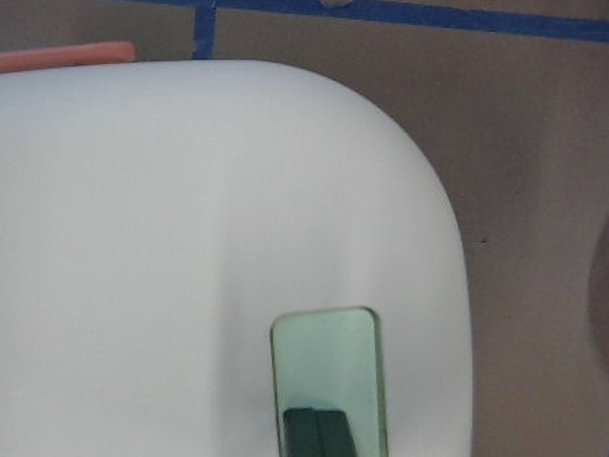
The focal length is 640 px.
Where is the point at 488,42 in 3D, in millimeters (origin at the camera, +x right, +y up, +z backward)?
(90, 91, -317)

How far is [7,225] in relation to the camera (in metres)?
0.143

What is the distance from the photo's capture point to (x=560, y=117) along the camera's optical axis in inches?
12.83

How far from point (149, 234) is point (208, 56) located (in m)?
0.189

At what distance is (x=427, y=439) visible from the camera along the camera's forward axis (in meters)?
0.159

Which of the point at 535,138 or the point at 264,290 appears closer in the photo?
the point at 264,290

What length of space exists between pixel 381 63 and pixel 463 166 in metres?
0.066

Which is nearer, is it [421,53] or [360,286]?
[360,286]

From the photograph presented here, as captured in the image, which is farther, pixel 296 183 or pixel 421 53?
pixel 421 53

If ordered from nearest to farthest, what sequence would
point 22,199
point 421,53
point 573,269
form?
point 22,199 < point 421,53 < point 573,269

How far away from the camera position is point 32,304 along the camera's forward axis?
0.473 feet

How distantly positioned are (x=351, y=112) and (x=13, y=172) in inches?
3.14

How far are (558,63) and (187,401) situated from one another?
0.259 meters

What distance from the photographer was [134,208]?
5.64 inches

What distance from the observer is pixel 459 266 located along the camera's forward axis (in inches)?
6.45

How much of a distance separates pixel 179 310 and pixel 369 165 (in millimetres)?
55

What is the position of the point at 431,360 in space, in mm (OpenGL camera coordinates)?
(30, -32, -157)

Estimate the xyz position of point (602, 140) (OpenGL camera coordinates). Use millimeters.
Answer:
(149, 44, -329)

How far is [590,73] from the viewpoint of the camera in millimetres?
323

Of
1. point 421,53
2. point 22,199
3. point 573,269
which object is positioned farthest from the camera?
point 573,269

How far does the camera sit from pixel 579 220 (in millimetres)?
336

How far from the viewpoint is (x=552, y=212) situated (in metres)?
0.335

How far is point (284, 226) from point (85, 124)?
0.052 metres
